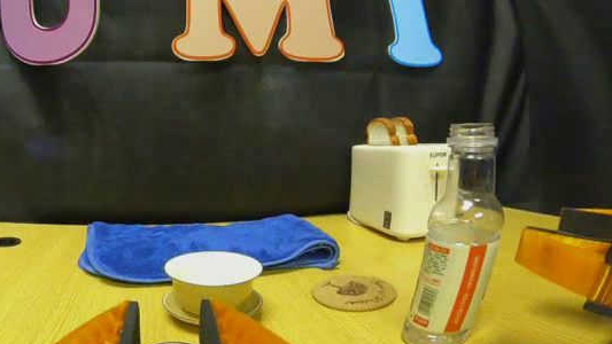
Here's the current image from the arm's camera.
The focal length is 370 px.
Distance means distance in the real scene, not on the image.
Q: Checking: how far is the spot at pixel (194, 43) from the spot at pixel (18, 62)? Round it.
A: About 33 cm.
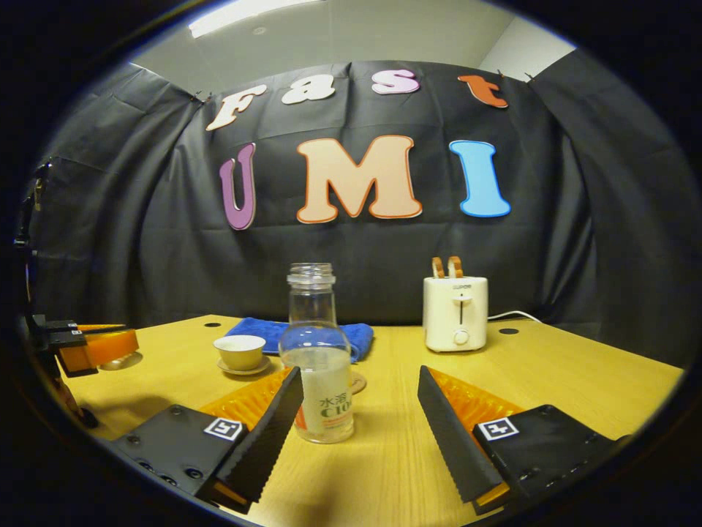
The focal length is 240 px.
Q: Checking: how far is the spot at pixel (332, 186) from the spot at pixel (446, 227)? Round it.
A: About 37 cm.
